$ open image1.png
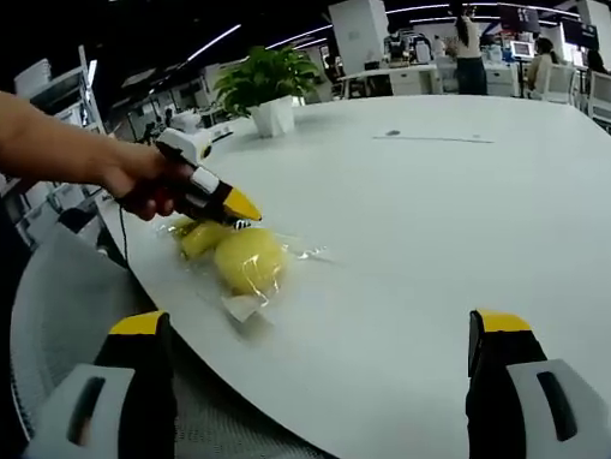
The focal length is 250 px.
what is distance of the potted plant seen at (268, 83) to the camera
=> Around 28.0 inches.
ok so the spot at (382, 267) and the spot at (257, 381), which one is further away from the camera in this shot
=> I think the spot at (382, 267).
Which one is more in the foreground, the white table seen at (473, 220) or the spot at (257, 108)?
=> The white table seen at (473, 220).
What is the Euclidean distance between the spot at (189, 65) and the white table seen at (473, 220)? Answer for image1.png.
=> That's roughly 276.6 inches.
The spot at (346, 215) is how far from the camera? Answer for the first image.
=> Roughly 13.4 inches.
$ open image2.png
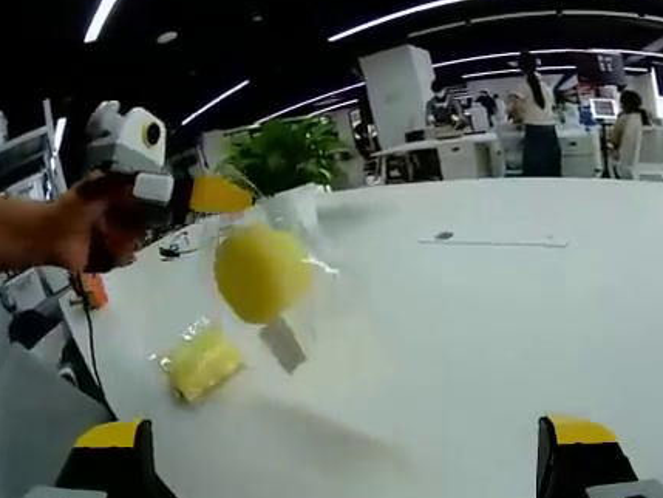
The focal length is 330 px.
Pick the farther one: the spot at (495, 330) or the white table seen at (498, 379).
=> The spot at (495, 330), by depth.
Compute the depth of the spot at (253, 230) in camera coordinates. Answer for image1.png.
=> Depth: 11.4 inches.
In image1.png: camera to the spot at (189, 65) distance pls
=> Close to 195.3 inches.
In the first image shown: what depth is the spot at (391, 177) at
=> Around 15.4 inches.
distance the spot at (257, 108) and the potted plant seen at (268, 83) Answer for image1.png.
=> About 3.7 inches.
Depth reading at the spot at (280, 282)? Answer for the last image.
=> Looks like 9.4 inches.
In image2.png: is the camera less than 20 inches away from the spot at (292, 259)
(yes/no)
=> Yes
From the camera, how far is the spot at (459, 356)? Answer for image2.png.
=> Close to 11.5 inches.
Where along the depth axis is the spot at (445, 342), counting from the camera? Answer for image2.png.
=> It's about 12.6 inches away.
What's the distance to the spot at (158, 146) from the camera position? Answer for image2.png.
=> Its depth is about 11.1 inches.
